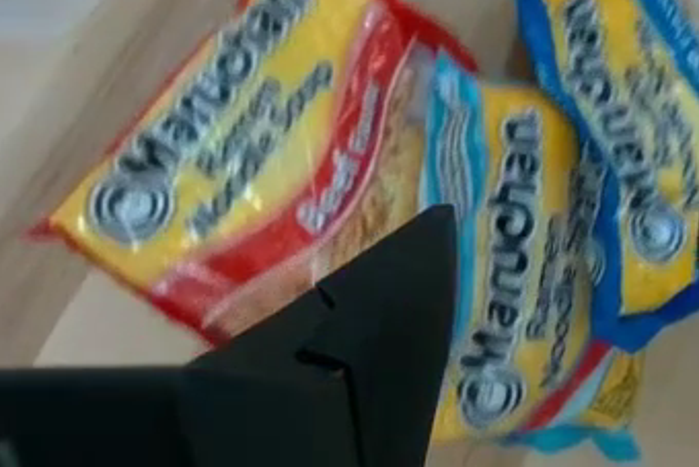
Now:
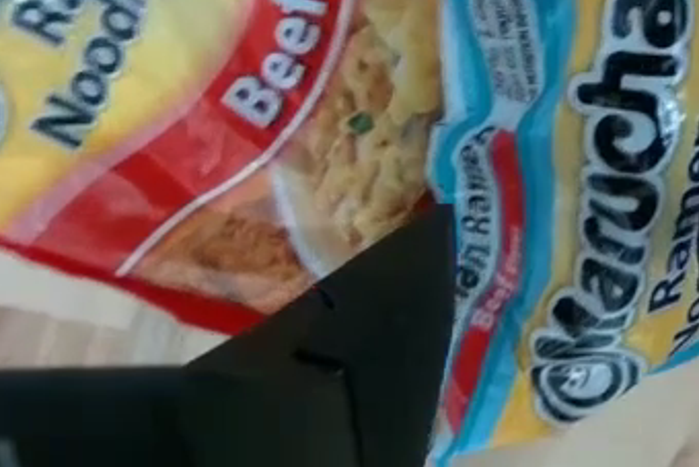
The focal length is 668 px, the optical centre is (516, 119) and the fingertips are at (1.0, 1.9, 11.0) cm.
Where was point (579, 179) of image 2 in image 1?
[487, 249]
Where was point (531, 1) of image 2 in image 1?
[467, 159]
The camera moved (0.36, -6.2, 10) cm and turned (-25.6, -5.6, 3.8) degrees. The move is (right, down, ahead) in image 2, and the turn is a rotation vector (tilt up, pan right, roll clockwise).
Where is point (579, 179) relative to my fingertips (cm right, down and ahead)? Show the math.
In image 1: (487, 249)
Lens distortion: small
With the camera's turn undone = (487, 249) rotated by (25.6, 5.6, -3.8) degrees = (552, -55)
Disparity in y = -55 − 179 = -234 px
Pixels from centre = -55 − 119 = -174 px
Depth = (focal length × move down − pixels from centre × move ahead) / disparity = (668 × (-6.2) − (-174) × 10) / (-234) = (-4141.6 − (-1740)) / (-234) = -2401.6 / (-234) = 10.3 cm
Right of the camera = (x − centre x) × depth / focal length = (579 − 516) × 10.3 / 668 = 1.0 cm
Down from the camera = (y − centre y) × depth / focal length = (179 − 119) × 10.3 / 668 = 0.9 cm
Offset = (right, down, depth) − fingertips = (1.0, 0.9, 10.3) − (1.0, 1.9, 11.0) = (0.0, -1.0, -0.7) cm
Between the fingers? maybe
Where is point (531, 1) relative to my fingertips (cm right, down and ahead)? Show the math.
In image 1: (467, 159)
Lens distortion: small
With the camera's turn undone = (467, 159) rotated by (25.6, 5.6, -3.8) degrees = (525, -152)
Disparity in y = -152 − 1 = -153 px
Pixels from centre = -152 − 119 = -271 px
Depth = (focal length × move down − pixels from centre × move ahead) / disparity = (668 × (-6.2) − (-271) × 10) / (-153) = (-4141.6 − (-2710)) / (-153) = -1431.6 / (-153) = 9.4 cm
Right of the camera = (x − centre x) × depth / focal length = (531 − 516) × 9.4 / 668 = 0.2 cm
Down from the camera = (y − centre y) × depth / focal length = (1 − 119) × 9.4 / 668 = -1.7 cm
Offset = (right, down, depth) − fingertips = (0.2, -1.7, 9.4) − (1.0, 1.9, 11.0) = (-0.8, -3.6, -1.6) cm
Between the fingers? no
